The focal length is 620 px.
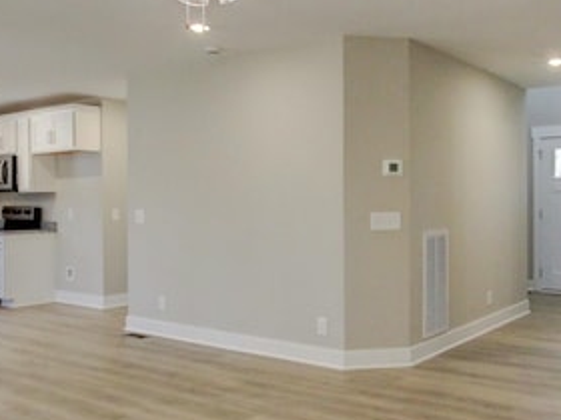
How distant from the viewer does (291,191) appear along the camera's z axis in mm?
4837

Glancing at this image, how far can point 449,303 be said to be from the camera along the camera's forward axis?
16.4ft

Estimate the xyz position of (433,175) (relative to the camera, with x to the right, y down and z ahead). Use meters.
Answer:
(1.23, -0.28, 4.83)

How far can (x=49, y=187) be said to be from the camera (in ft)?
26.4

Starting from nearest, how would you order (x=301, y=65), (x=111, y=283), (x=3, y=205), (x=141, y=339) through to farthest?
(x=301, y=65), (x=141, y=339), (x=111, y=283), (x=3, y=205)

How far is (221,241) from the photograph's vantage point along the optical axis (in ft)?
17.4

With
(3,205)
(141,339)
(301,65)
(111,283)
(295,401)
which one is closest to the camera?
(295,401)

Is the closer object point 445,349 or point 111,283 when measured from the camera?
point 445,349

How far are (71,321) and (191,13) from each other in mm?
3901

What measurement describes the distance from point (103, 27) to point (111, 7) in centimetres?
49

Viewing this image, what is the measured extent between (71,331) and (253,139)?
272 cm

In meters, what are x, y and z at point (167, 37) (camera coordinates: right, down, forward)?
(-0.80, -1.27, 4.72)

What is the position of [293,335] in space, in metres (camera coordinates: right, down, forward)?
(0.12, 0.96, 4.85)

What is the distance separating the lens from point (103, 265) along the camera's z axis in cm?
746

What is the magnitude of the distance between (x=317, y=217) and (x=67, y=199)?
4.32m

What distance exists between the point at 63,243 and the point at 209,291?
3270 mm

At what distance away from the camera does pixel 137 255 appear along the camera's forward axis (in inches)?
237

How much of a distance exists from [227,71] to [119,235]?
10.00 ft

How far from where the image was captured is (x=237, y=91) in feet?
17.1

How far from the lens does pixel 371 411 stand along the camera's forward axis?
3618mm

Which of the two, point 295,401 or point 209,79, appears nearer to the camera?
point 295,401

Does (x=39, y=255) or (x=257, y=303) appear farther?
(x=39, y=255)

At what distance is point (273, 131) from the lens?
4.96 m
